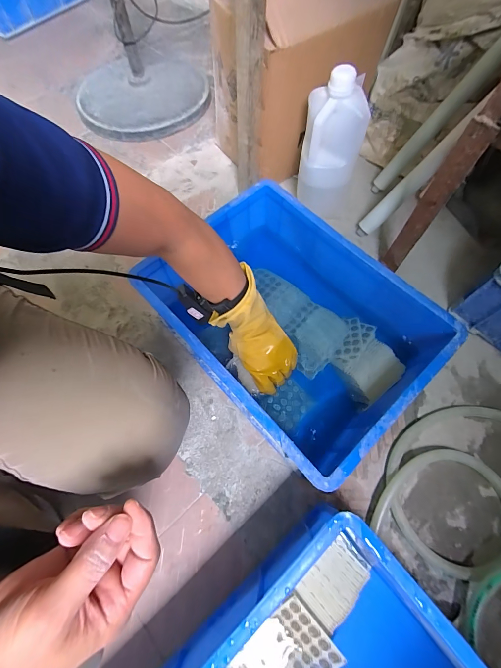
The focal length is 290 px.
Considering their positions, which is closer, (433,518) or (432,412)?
(433,518)

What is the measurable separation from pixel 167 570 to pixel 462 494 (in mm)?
530

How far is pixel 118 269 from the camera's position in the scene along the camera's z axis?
0.734 m

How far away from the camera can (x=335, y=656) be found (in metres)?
0.399

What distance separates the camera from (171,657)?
1.448 ft

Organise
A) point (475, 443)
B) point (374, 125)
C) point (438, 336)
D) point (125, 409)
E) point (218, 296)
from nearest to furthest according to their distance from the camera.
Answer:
point (125, 409) → point (218, 296) → point (438, 336) → point (475, 443) → point (374, 125)

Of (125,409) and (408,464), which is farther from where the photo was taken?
(408,464)

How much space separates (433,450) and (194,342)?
0.476 meters

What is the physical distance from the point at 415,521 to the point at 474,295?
1.454 feet

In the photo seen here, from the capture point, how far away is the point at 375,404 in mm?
513

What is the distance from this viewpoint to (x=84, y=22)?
1.362m

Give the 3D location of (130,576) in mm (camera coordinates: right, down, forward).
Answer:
(-78, 159, 192)

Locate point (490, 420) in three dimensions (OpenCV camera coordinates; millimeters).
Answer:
(462, 167, 567)

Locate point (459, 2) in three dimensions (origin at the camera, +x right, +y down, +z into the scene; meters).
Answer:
(0.421, -0.669, 0.592)

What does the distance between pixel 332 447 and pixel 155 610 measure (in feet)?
1.277

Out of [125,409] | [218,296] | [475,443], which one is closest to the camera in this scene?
[125,409]

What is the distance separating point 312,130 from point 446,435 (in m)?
0.659

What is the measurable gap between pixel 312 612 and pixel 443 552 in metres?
0.243

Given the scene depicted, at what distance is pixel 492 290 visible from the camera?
557 mm

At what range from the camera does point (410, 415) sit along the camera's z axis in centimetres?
58.4

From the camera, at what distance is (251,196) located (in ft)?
1.950

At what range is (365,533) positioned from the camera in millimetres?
351

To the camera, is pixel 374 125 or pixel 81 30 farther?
pixel 81 30
